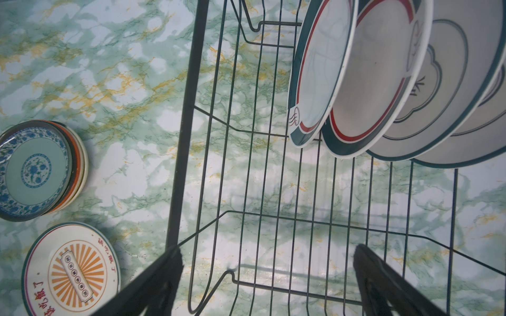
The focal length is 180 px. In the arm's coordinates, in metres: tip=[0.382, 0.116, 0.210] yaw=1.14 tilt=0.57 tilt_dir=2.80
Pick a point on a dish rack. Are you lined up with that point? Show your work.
Dish rack: pixel (275, 208)
Going straight down, the gripper lands at: (270, 201)
Error right in the picture: about 0.006 m
Error up in the picture: about -0.011 m
Picture right, in the arm's axes = (cos(yaw), sin(yaw)) = (cos(1.14), sin(1.14)) = (0.418, 0.909)
Picture up, in the arm's axes = (-sin(yaw), cos(yaw)) = (-0.909, 0.418)
Move = error right * picture right + error up * picture up = 0.006 * (0.418, 0.909) + (-0.011) * (-0.909, 0.418) = (0.013, 0.001) m
New position = tip + move = (0.382, 0.116) + (0.013, 0.001) = (0.395, 0.117) m
Length of the move = sqrt(0.013^2 + 0.001^2) = 0.013 m
Lined up (within 0.02 m)? 0.013 < 0.02, so yes
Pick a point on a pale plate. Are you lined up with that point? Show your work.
Pale plate: pixel (394, 24)
Going straight down, the gripper lands at: (270, 201)
Error right in the picture: about 0.111 m
Error up in the picture: about 0.163 m
Picture right, in the arm's axes = (cos(yaw), sin(yaw)) = (cos(1.14), sin(1.14)) = (0.418, 0.909)
Picture up, in the arm's axes = (-sin(yaw), cos(yaw)) = (-0.909, 0.418)
Move = error right * picture right + error up * picture up = 0.111 * (0.418, 0.909) + 0.163 * (-0.909, 0.418) = (-0.102, 0.169) m
New position = tip + move = (0.382, 0.116) + (-0.102, 0.169) = (0.280, 0.285) m
Length of the move = sqrt((-0.102)^2 + 0.169^2) = 0.197 m
Lined up (within 0.02 m)? 0.197 >= 0.02, so no
